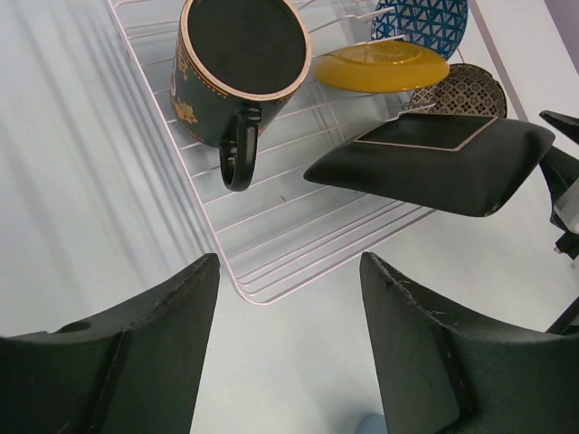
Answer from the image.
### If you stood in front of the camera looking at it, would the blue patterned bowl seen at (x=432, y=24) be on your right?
no

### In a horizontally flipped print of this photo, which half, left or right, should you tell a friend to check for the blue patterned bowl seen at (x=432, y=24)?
left

